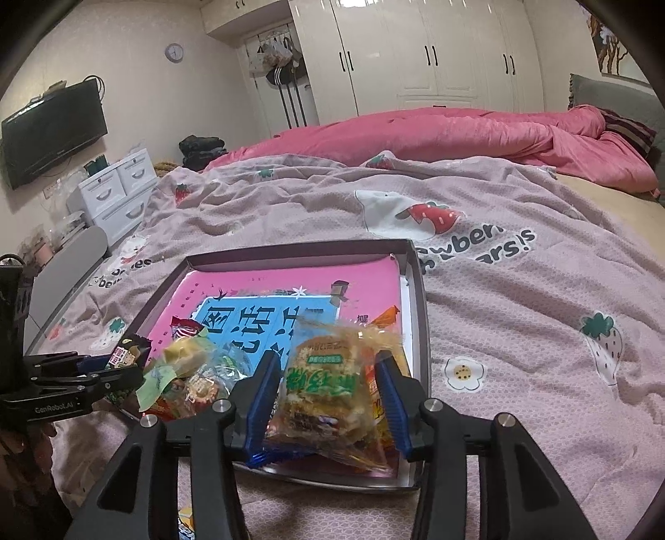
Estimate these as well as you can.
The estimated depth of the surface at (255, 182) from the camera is 529 mm.
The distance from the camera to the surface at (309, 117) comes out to 2619 mm.
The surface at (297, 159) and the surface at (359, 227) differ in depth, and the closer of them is the surface at (359, 227).
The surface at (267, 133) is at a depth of 2842 mm.
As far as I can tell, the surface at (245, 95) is 2407 mm from the camera.
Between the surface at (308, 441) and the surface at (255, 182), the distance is 554 mm.
